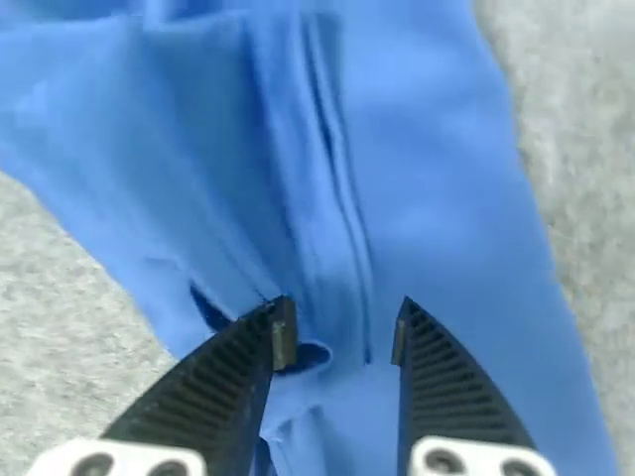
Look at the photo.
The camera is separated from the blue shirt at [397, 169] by 5.0 inches.
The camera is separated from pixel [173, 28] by 4.4 inches.
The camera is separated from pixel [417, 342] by 4.3 inches.
